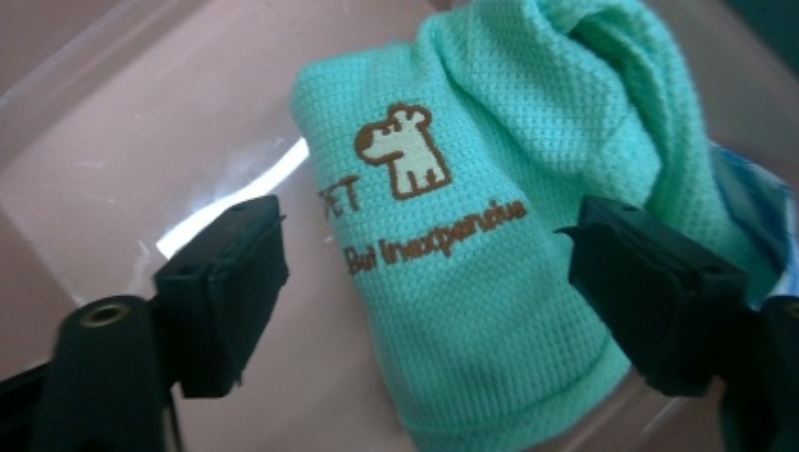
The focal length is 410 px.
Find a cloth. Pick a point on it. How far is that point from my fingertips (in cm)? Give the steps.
Where the fingertips would meet: pixel (436, 233), depth ≈ 11.2 cm
Cloth: pixel (489, 234), depth ≈ 10.7 cm
Ahead = object depth - fingertip depth = 10.7 - 11.2 = -0.5 cm
Right of the fingertips ≈ 1.3 cm
Down from the fingertips ≈ 0.0 cm
Distance = sqrt(ahead^2 + right^2 + down^2) = sqrt((-0.5)^2 + 1.3^2 + 0.0^2) = 1.4 cm
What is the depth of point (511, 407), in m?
0.11
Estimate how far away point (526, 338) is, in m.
0.11
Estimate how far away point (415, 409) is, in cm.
11.5
